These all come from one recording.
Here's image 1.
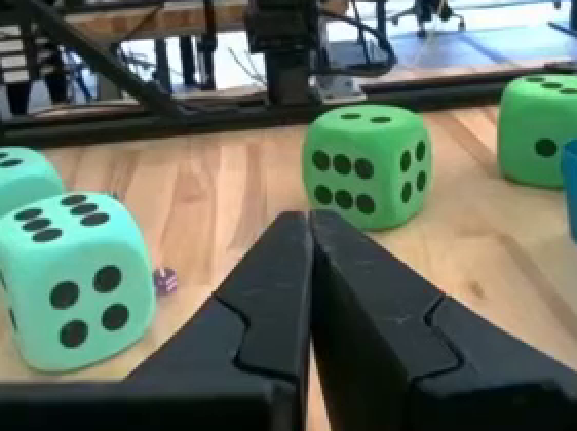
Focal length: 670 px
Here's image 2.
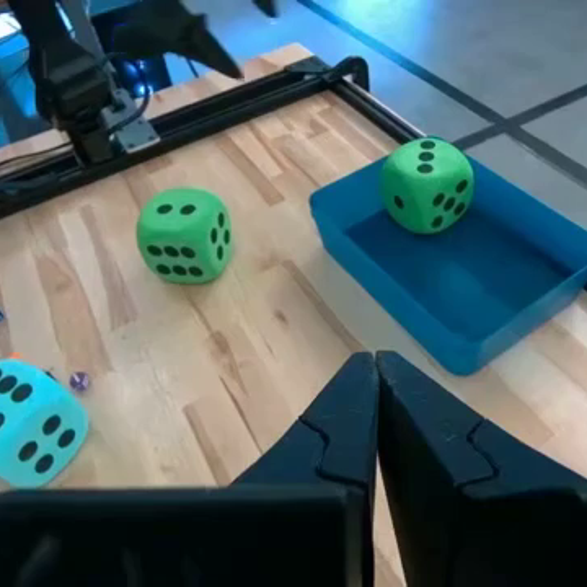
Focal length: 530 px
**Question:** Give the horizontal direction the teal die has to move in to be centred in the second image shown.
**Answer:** Right

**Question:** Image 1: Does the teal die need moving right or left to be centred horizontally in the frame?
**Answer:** Right

